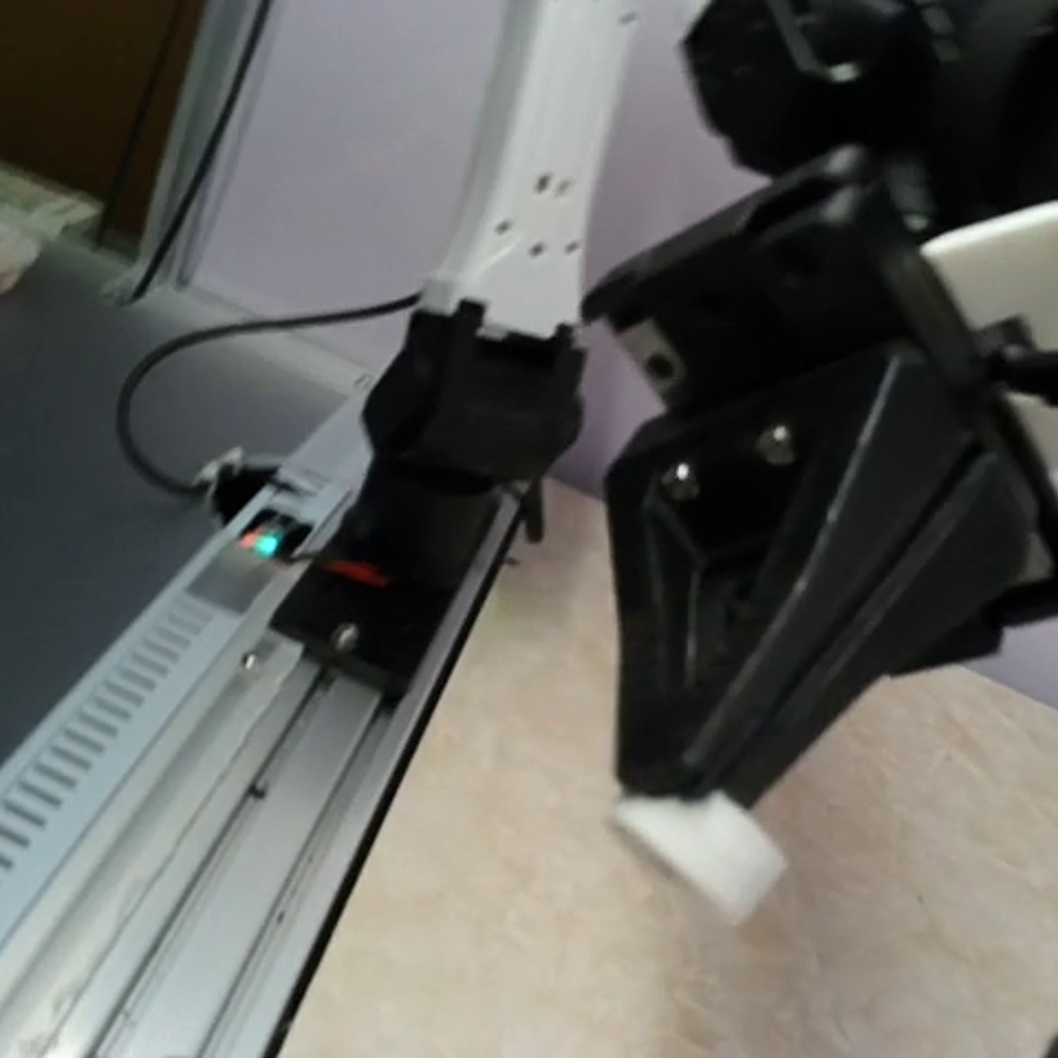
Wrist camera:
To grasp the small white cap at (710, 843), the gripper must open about 1.2cm.
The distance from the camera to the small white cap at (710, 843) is 14.8cm.
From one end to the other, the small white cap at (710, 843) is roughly 2.0cm.
